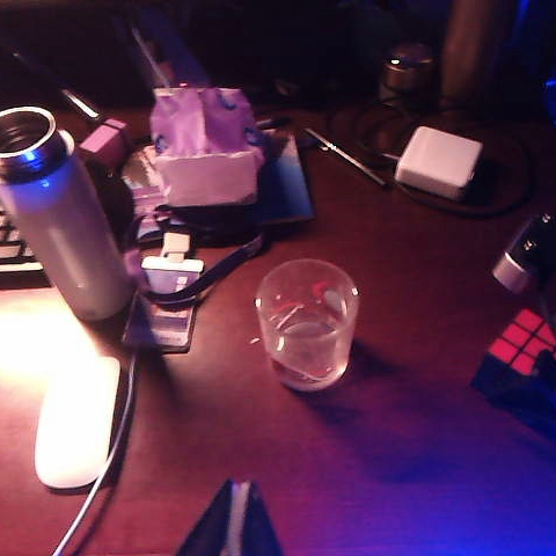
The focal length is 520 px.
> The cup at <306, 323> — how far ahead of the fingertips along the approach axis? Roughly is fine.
0.33 m
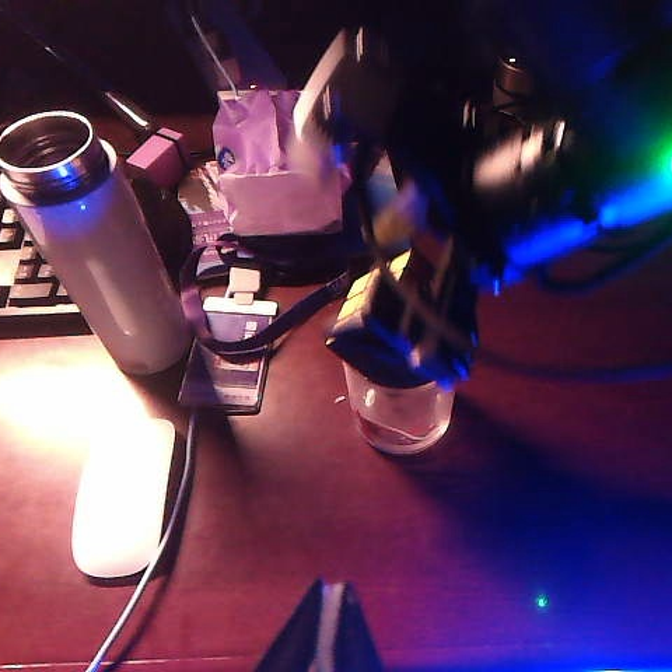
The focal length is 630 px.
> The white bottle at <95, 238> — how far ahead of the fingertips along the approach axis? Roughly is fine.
0.31 m
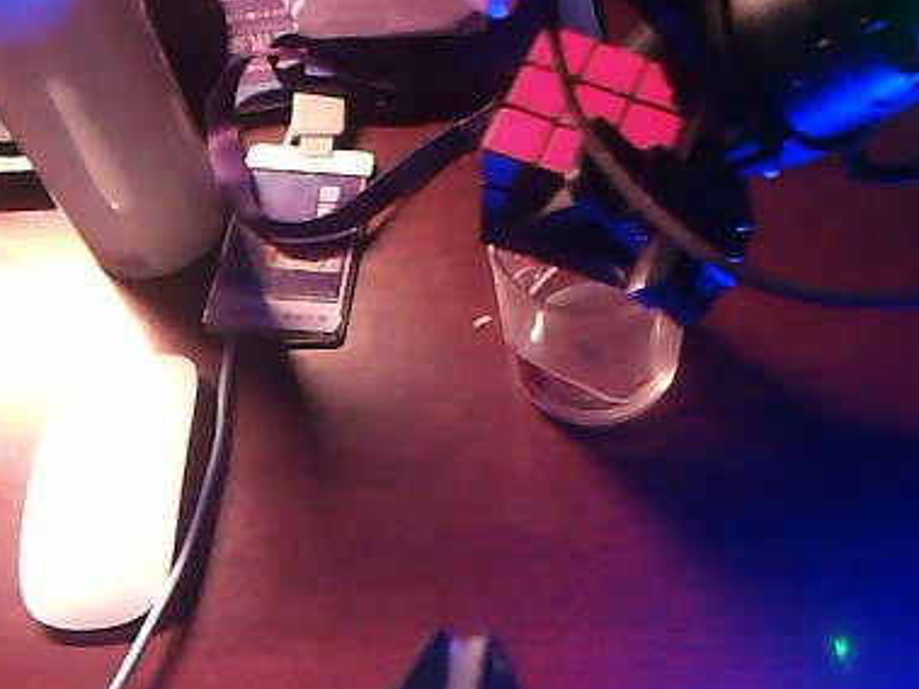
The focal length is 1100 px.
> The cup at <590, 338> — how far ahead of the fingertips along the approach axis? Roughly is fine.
0.27 m
